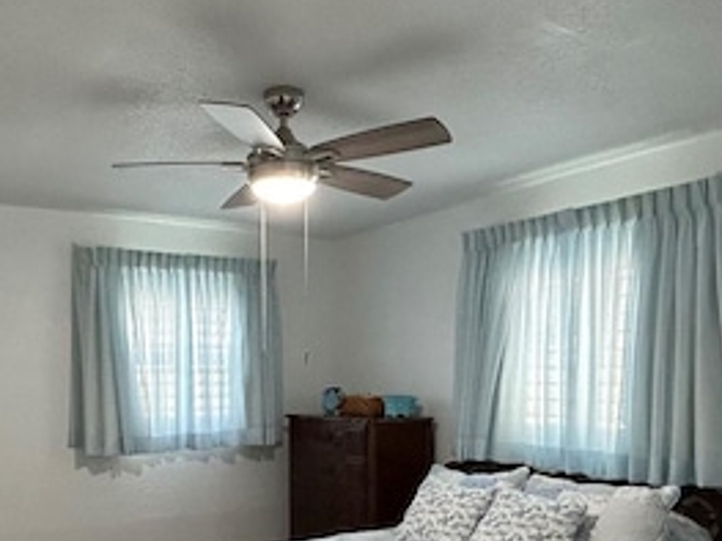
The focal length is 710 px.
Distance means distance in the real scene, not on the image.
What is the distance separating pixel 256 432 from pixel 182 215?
1420 mm

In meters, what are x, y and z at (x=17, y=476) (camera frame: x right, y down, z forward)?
(-1.93, 1.14, 3.57)

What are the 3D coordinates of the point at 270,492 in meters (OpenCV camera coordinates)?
(-0.62, 1.50, 4.51)

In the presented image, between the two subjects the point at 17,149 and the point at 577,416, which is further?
the point at 577,416

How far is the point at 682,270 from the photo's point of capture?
3.21 meters

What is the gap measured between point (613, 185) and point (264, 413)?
7.62 ft

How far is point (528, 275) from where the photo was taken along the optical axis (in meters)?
3.81

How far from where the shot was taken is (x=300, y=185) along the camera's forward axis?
2.49 m

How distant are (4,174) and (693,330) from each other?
311cm

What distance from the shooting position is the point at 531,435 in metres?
3.70

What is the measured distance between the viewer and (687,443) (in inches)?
121

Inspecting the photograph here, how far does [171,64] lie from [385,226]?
8.55ft

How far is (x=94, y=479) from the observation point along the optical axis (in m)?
3.82

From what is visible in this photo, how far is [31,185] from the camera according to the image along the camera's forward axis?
11.4 ft

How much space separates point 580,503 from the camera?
2.76m

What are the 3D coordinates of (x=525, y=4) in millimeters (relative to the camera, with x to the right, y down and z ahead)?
(402, -658, 2137)

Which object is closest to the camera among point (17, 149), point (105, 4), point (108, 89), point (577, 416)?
point (105, 4)

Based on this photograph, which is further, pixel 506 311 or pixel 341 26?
pixel 506 311

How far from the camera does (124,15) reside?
6.56 ft

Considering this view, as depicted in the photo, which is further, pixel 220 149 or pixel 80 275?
pixel 80 275

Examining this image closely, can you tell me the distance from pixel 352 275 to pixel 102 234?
173cm

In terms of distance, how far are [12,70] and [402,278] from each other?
2807 mm

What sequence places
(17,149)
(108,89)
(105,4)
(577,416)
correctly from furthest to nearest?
(577,416), (17,149), (108,89), (105,4)
